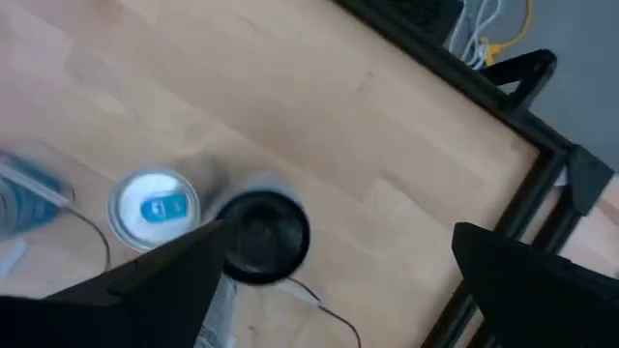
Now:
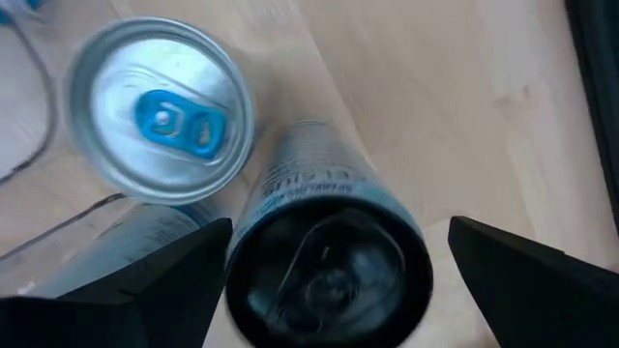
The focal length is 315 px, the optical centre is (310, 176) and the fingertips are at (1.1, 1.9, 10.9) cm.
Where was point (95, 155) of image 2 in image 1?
[134, 242]
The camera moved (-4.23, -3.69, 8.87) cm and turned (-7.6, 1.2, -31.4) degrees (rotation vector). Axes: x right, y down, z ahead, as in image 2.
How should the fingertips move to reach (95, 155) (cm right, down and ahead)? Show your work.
Same point in image 1: (134, 242)
Lens distortion: small
Corrected for the turn = (134, 242) rotated by (7.6, -1.2, 31.4) degrees = (128, 98)
Parallax in y = 98 − 155 = -57 px
Pixels from centre = 98 − 176 = -78 px
Depth = (focal length × move down − pixels from centre × move ahead) ÷ parallax = (315 × (-3.69) − (-78) × 8.87) ÷ (-57) = (-1162.35 − (-691.86)) ÷ (-57) = -470.49 ÷ (-57) = 8.3 cm
Right of the camera = (x − centre x) × depth ÷ focal length = (95 − 310) × 8.3 ÷ 315 = -5.7 cm
Down from the camera = (y − centre y) × depth ÷ focal length = (155 − 176) × 8.3 ÷ 315 = -0.6 cm
From the fingertips = (right, down, depth) − fingertips = (-5.7, -0.6, 8.3) − (1.1, 1.9, 10.9) = (-6.8, -2.5, -2.6) cm
Between the fingers? no
